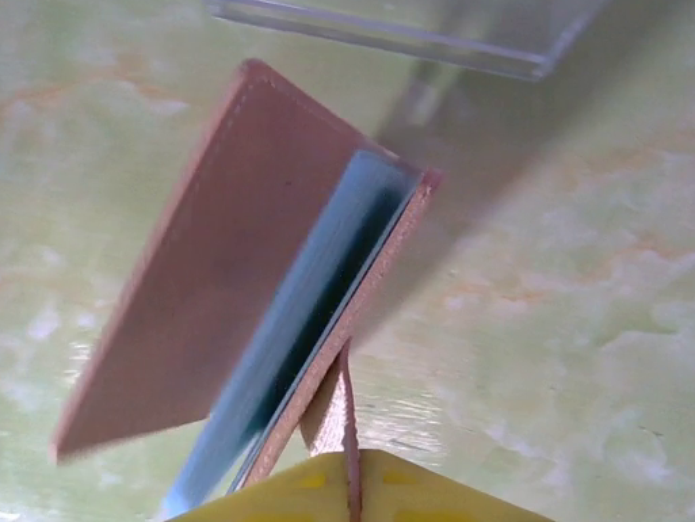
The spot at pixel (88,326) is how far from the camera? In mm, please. 180 millimeters
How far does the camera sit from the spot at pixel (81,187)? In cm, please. 17.0 centimeters
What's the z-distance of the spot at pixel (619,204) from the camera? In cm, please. 17.3 centimeters
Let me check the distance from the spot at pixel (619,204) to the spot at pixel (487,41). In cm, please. 6.8 centimeters
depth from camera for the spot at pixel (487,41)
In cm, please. 16.3 centimeters
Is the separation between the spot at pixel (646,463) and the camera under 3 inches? no
